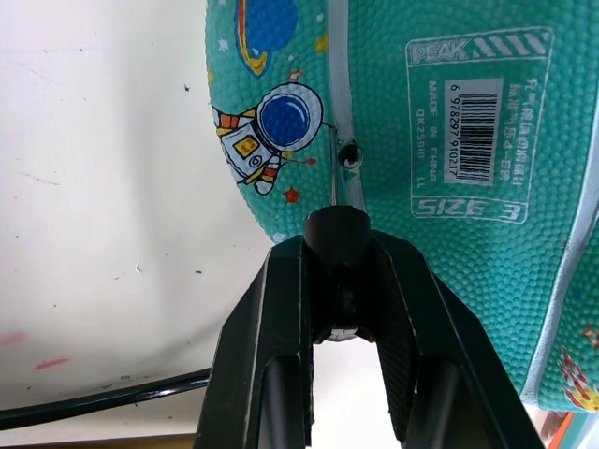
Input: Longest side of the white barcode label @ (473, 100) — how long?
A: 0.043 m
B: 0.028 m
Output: B
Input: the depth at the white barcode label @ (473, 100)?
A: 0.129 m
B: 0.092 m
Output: B
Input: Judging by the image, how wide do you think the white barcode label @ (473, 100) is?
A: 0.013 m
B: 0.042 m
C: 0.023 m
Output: A
